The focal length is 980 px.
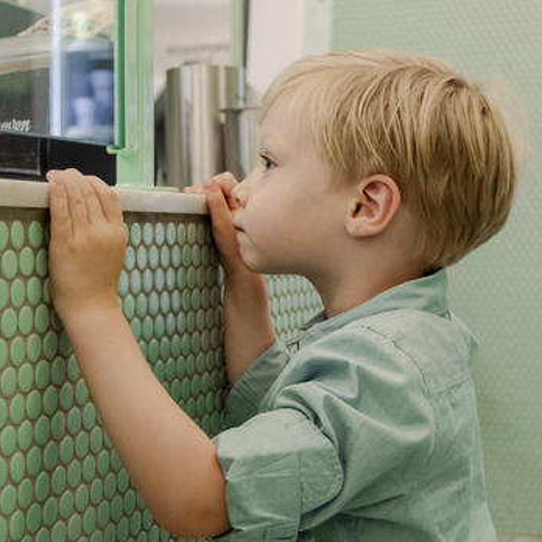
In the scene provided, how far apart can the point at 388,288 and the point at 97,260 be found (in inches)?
12.8

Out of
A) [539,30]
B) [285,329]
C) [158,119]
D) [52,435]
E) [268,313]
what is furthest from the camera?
[539,30]

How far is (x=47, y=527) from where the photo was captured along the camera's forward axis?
2.15 feet

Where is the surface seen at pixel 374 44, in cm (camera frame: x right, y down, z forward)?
(24, -52, 221)

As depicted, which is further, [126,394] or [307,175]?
[307,175]

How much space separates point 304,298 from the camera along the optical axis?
124 centimetres

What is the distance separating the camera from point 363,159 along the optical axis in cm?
86

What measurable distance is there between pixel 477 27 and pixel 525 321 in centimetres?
65

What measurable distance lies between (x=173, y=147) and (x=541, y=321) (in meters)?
0.97

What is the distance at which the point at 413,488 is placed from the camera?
31.6 inches

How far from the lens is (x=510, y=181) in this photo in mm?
919

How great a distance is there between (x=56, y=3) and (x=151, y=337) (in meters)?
0.42

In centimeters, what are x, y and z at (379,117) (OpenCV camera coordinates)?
(10, -14, 86)

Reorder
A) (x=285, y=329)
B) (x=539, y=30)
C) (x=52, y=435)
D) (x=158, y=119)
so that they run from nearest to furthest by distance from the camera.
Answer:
(x=52, y=435) → (x=285, y=329) → (x=158, y=119) → (x=539, y=30)

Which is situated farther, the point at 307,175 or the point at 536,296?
the point at 536,296

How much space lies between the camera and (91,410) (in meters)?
0.70

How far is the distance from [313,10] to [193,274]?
3.85 ft

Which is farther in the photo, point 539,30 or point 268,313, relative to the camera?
point 539,30

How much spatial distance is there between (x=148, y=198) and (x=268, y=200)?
0.14m

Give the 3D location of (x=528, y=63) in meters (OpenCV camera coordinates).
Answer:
(0.55, -0.45, 2.06)

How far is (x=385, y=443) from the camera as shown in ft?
2.36

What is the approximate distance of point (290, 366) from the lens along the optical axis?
0.77 meters

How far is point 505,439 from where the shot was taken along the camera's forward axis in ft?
6.84
